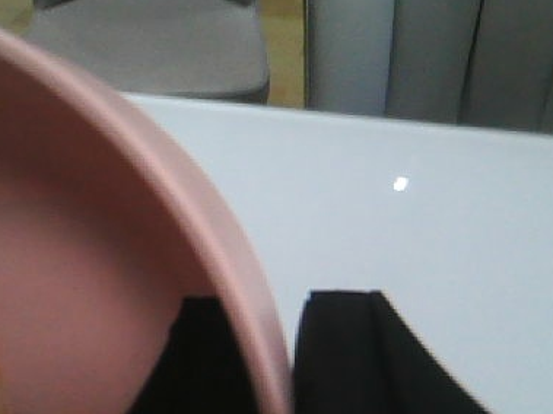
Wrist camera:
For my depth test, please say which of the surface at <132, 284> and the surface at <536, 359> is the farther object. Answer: The surface at <536, 359>
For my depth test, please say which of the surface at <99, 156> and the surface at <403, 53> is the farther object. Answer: The surface at <403, 53>
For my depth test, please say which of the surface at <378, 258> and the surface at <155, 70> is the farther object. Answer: The surface at <155, 70>
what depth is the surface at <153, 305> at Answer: 5.7 inches
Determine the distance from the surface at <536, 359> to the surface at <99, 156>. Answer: 14.6 inches
